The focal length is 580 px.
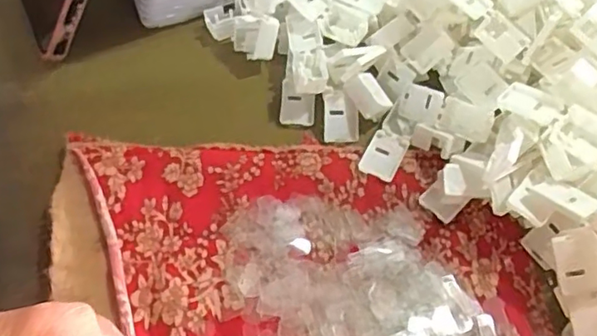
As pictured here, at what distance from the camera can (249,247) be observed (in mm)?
285

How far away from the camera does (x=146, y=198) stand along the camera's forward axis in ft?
0.954

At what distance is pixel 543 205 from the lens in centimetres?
27.0

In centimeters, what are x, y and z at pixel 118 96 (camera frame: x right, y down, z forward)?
(-10.5, -4.1, 33.8)

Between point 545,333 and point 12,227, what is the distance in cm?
27.0

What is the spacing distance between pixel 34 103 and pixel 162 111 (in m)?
0.073

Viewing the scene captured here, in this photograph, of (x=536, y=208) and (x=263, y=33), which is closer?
(x=536, y=208)

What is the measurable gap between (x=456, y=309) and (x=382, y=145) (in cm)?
9.5

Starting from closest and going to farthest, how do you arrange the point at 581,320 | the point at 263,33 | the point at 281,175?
the point at 581,320 < the point at 281,175 < the point at 263,33

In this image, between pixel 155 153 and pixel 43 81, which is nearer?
pixel 155 153

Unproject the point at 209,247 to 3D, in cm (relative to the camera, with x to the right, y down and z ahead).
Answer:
(-4.3, 3.9, 28.3)

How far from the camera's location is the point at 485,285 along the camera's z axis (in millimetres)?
279

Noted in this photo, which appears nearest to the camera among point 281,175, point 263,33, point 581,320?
point 581,320

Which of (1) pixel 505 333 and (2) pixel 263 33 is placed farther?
(2) pixel 263 33

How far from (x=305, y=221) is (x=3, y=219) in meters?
0.158

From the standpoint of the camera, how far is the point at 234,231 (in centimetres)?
28.8

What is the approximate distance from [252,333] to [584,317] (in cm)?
14.6

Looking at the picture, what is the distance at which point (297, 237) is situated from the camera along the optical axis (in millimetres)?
288

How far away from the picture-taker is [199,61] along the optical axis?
355mm

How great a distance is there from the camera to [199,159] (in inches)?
11.96

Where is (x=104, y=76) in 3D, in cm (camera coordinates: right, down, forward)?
(-11.6, -5.5, 34.5)

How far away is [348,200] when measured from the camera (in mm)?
301

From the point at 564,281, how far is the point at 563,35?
135mm
